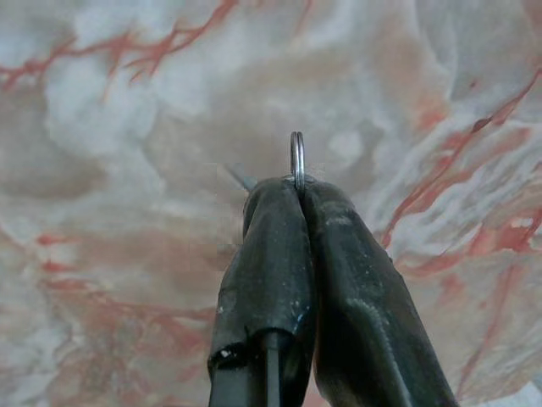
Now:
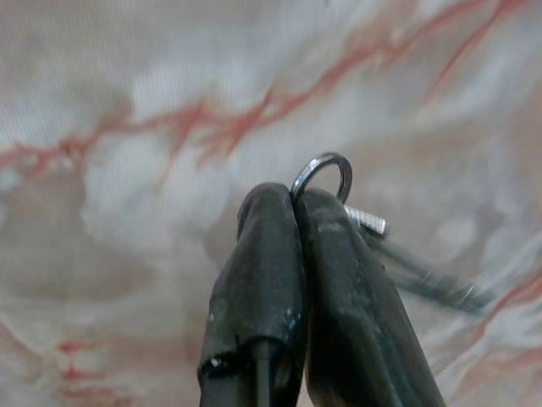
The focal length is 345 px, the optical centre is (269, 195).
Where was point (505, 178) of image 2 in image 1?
[375, 97]
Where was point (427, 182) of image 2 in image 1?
[312, 100]
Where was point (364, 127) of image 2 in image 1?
[254, 54]
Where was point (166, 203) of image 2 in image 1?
[109, 114]
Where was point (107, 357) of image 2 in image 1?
[78, 251]
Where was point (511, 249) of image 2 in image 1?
[395, 161]
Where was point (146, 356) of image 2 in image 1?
[109, 252]
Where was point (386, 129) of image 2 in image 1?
[271, 55]
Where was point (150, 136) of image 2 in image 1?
[90, 59]
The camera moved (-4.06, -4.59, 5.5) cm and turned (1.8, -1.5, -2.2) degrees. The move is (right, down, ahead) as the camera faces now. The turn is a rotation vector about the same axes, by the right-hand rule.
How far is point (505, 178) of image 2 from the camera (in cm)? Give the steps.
Match in image 1: (375, 97)
Lens distortion: small
Corrected for the turn = (375, 97) rotated by (-1.8, 1.5, 2.2) degrees = (388, 112)
Shift in x = 388 - 505 = -117 px
Pixels from centre = 388 - 269 = 119 px
Depth = (focal length * move right - pixels from centre * move ahead) / shift = (345 * (-4.06) - 119 * 5.5) / (-117) = (-1400.7 - 654.5) / (-117) = -2055.2 / (-117) = 17.6 cm
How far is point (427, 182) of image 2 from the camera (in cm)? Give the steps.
Match in image 1: (312, 100)
Lens distortion: small
Corrected for the turn = (312, 100) rotated by (-1.8, 1.5, 2.2) degrees = (324, 113)
Shift in x = 324 - 427 = -103 px
Pixels from centre = 324 - 269 = 55 px
Depth = (focal length * move right - pixels from centre * move ahead) / shift = (345 * (-4.06) - 55 * 5.5) / (-103) = (-1400.7 - 302.5) / (-103) = -1703.2 / (-103) = 16.5 cm
